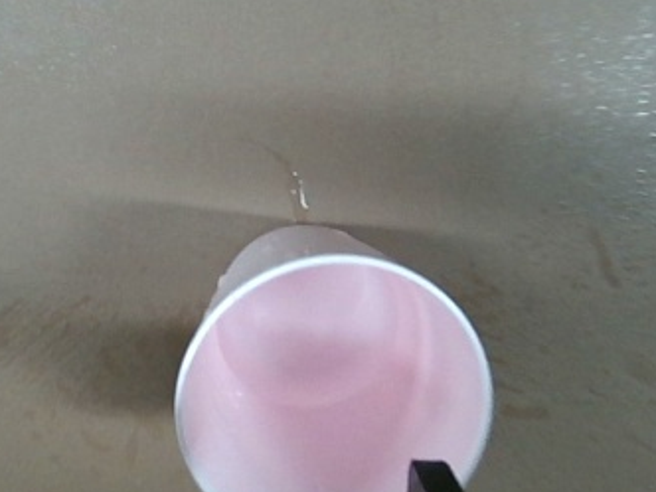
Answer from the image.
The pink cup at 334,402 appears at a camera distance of 263 mm.
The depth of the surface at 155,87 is 244 mm.
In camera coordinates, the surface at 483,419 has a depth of 198 mm.
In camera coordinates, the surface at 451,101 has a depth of 258 mm.
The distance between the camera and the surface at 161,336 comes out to 265 mm.
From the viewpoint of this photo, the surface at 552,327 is 283 mm away.
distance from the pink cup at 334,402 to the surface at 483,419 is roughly 75 mm
